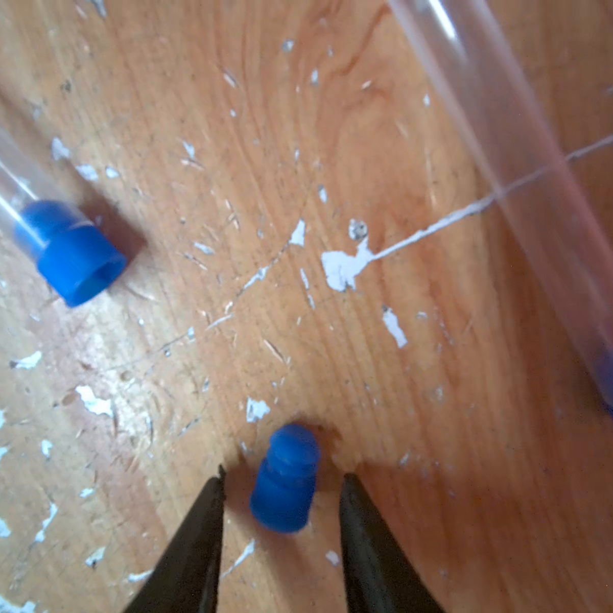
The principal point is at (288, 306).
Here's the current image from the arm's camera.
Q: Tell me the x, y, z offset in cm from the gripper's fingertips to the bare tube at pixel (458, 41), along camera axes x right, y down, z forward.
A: (4.1, -10.7, -1.4)
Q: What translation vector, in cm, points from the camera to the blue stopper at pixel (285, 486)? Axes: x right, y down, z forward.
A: (0.1, 4.4, 8.5)
